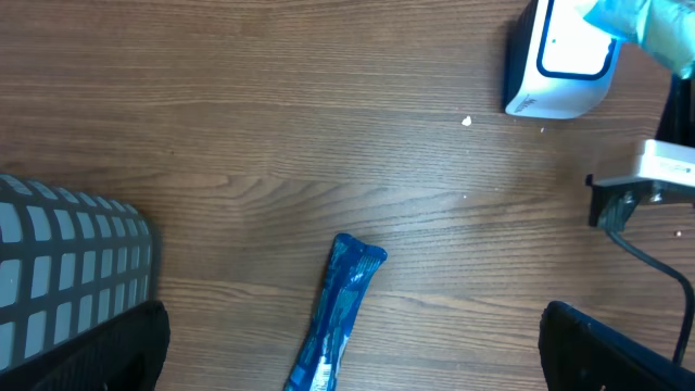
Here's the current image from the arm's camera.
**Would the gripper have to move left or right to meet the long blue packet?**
right

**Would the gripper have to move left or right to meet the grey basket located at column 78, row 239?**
left

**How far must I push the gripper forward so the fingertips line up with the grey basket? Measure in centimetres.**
around 14.5 cm

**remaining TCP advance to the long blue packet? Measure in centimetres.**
around 23.8 cm

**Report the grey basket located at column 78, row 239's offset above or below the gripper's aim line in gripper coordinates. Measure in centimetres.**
down 6.9 cm

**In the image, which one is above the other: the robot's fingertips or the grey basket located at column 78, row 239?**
the grey basket located at column 78, row 239

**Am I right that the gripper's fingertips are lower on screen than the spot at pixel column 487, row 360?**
no

